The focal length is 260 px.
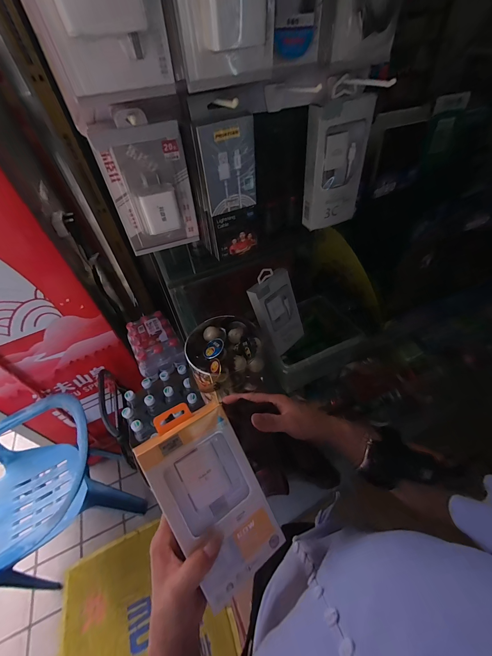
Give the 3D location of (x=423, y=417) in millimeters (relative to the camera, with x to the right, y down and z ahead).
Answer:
(830, 418, 1241)

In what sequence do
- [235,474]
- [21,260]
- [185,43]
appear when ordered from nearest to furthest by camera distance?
1. [185,43]
2. [235,474]
3. [21,260]

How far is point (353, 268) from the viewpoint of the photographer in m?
0.64

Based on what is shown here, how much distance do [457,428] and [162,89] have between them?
5.006ft

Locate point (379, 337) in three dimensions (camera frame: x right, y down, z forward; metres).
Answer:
(0.324, 0.022, 0.644)

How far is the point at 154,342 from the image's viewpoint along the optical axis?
101.5 centimetres

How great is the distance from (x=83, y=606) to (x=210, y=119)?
6.040 feet

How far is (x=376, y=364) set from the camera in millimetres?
781

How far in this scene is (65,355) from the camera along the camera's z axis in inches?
44.79

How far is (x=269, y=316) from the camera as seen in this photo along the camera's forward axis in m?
0.55

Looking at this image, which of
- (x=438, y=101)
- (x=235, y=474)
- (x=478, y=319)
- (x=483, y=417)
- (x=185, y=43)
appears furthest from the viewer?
(x=483, y=417)

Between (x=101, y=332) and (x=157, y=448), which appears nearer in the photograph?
(x=157, y=448)

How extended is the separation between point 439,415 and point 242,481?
1.29 meters

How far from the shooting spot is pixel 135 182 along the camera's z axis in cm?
28.5

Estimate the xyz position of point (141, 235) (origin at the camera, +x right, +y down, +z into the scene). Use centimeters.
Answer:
(-13.3, -11.8, 33.6)

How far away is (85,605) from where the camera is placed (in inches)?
46.39

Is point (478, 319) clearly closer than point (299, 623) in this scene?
No

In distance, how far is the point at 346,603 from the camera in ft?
0.71

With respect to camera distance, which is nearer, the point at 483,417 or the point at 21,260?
the point at 21,260

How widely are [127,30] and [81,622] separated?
1.86 m

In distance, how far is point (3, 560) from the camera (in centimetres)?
78.5

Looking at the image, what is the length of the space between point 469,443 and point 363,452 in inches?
47.26

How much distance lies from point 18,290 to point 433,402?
176.9 cm
